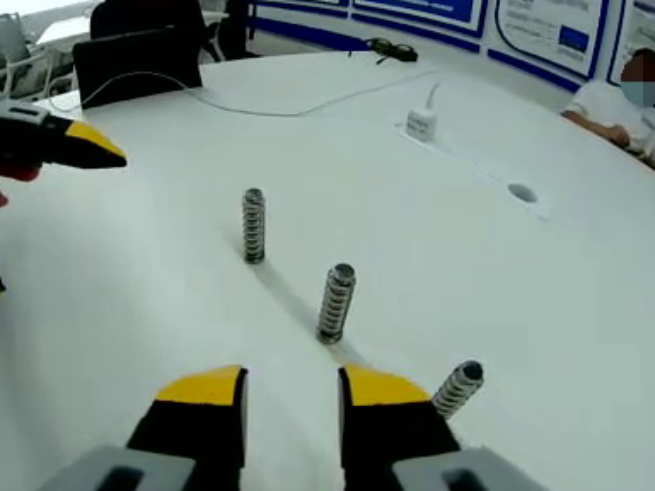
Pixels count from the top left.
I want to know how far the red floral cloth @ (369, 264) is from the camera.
I don't see a red floral cloth.
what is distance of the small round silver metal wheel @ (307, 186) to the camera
I'd need a view that shows the small round silver metal wheel, and this one doesn't.
Find a coil spring. Give the pixel, then the depth in m.
(338, 302), 0.20 metres
